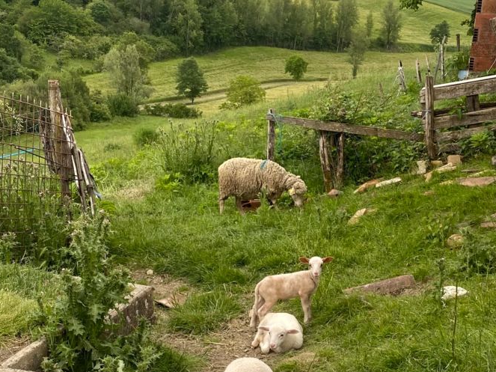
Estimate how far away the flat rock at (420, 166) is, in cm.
1050.0
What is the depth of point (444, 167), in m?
9.891
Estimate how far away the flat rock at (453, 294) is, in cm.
579.7
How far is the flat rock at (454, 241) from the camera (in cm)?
726.0
